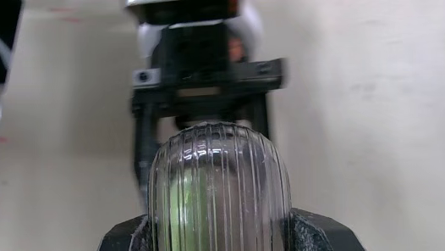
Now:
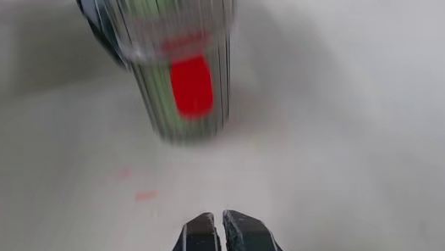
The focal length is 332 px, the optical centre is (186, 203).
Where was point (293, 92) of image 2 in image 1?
hidden
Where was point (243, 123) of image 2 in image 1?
out of view
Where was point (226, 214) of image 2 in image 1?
on the gripper
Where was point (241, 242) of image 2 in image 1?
on the gripper
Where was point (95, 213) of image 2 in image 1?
out of view
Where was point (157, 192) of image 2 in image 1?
out of view
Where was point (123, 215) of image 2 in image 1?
out of view
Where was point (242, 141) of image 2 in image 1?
out of view
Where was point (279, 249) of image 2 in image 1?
on the gripper
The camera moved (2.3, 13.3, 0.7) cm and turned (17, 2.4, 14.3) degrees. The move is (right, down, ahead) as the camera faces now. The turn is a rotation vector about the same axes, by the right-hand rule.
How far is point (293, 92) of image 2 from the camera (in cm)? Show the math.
In image 1: hidden, so can't triangulate
Depth ≈ 18.8 cm
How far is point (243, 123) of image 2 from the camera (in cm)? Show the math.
In image 1: out of view, so can't triangulate
Depth ≈ 18.1 cm
